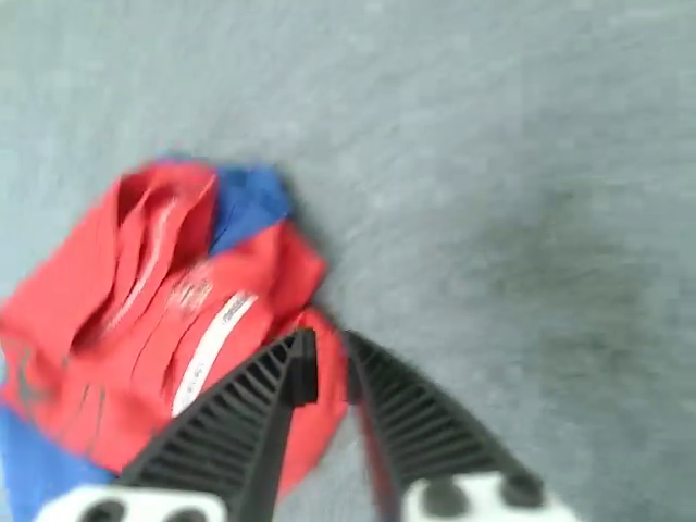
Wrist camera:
<question>At what distance from the camera does the spot at [574, 363] appear? Use a full sentence.</question>
<answer>Relative to the camera, the spot at [574, 363] sits at a depth of 0.239 meters.</answer>
<question>Given 0.5 meters, is the spot at [545, 163] nearer the camera than that? Answer yes or no.</question>
<answer>Yes.</answer>
<question>Give me the direct distance from the spot at [545, 163] to the spot at [153, 152]. Use a full sentence.</question>
<answer>The distance separating the spot at [545, 163] and the spot at [153, 152] is roughly 0.248 meters.</answer>
<question>Depth reading at the spot at [108, 213]? Use a full sentence.</question>
<answer>The depth of the spot at [108, 213] is 0.252 meters.</answer>
<question>depth of the spot at [333, 66]
Use a full sentence.</question>
<answer>The spot at [333, 66] appears at a camera distance of 0.259 meters.</answer>
<question>Please tell me the depth of the spot at [153, 152] as seen from the camera. Use a full sentence.</question>
<answer>The distance from the camera to the spot at [153, 152] is 0.339 meters.</answer>
